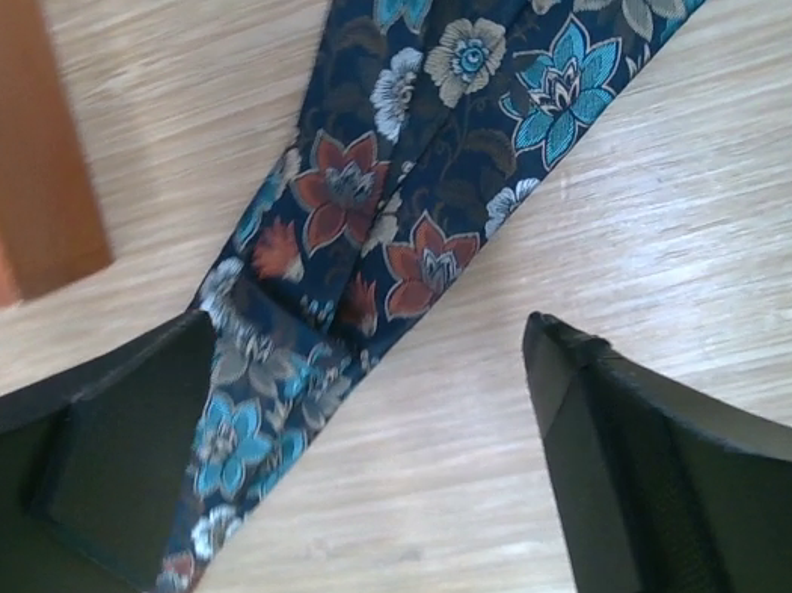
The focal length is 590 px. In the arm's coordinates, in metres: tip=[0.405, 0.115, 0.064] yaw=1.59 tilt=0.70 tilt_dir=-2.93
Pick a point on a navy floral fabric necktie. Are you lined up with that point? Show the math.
Navy floral fabric necktie: at (492, 18)
Where the gripper would land if it went straight down: (387, 293)
Offset right in the image ≈ 0.030 m
Offset up in the image ≈ 0.082 m
Image right, in the arm's axes = (cos(yaw), sin(yaw)) = (cos(1.59), sin(1.59)) = (-0.019, 1.000)
Image up, in the arm's axes = (-sin(yaw), cos(yaw)) = (-1.000, -0.019)
Move = offset right × image right + offset up × image up = 0.030 × (-0.019, 1.000) + 0.082 × (-1.000, -0.019) = (-0.083, 0.028) m
New position = tip + move = (0.405, 0.115) + (-0.083, 0.028) = (0.322, 0.143) m
Length of the move = √((-0.083)² + 0.028²) = 0.088 m
Lined up (within 0.02 m)? 0.088 ≥ 0.02, so no
